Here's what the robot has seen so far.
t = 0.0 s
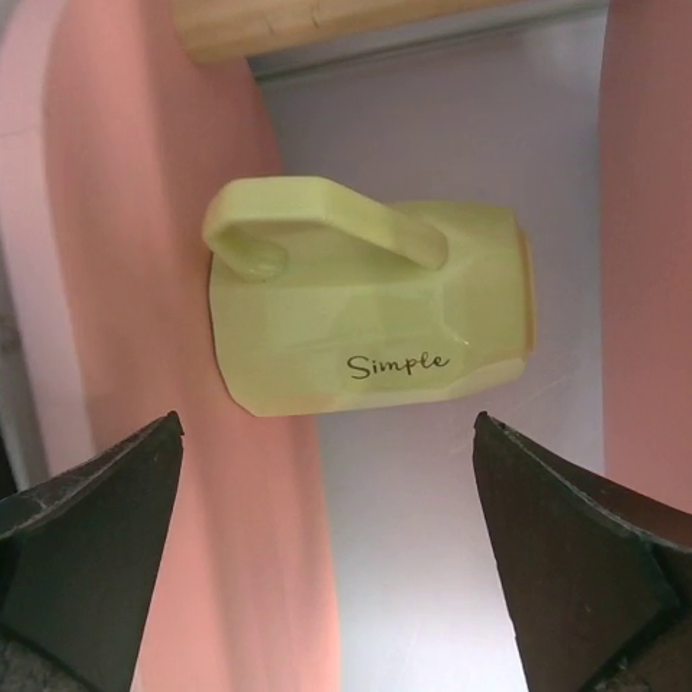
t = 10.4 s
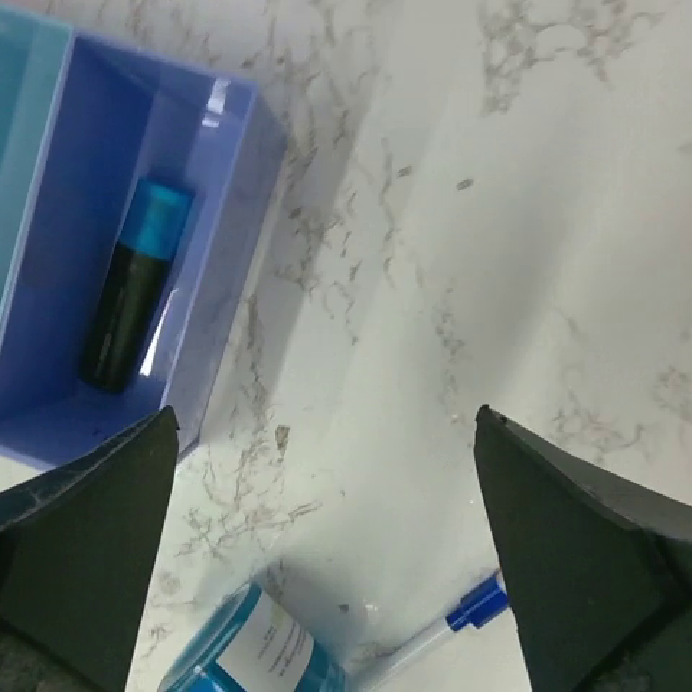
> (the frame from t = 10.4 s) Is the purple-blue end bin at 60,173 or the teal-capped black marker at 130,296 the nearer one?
the purple-blue end bin
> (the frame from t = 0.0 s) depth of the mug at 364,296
190 millimetres
